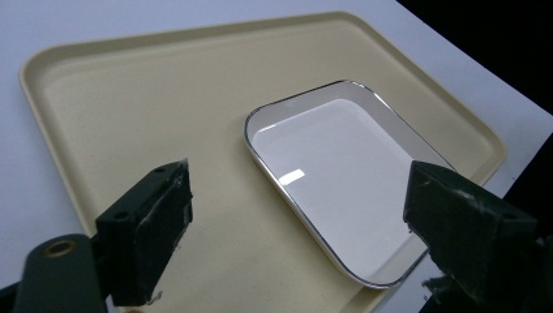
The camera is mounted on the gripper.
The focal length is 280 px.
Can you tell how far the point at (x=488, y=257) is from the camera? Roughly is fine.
Somewhere near 62 mm.
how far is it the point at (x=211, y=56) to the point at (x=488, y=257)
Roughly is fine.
I get 280 mm.
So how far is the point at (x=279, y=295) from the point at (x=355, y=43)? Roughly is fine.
Estimated: 335 mm.
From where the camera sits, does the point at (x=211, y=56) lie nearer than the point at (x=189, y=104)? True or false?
False
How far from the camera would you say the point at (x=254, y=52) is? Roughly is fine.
It's roughly 312 mm from the lens.
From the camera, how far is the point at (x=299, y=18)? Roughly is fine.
About 366 mm.
